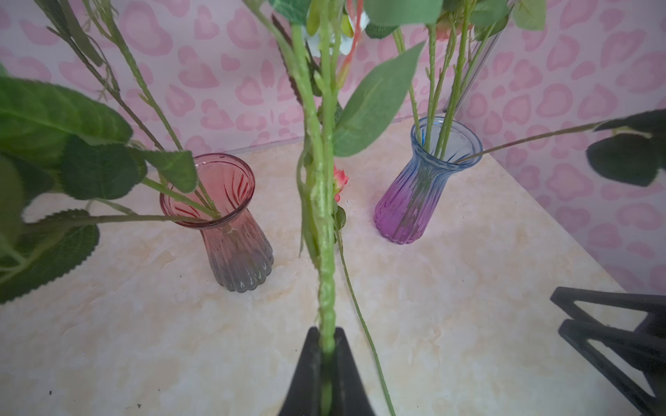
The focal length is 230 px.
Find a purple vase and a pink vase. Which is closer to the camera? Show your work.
Purple vase: at (408, 202), depth ≈ 39.7 cm
Pink vase: at (239, 249), depth ≈ 32.6 cm
Compare the depths: 32.6 < 39.7
Closer to the camera: pink vase
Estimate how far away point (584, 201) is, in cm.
54.6
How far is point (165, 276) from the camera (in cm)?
41.1
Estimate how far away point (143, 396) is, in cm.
32.2
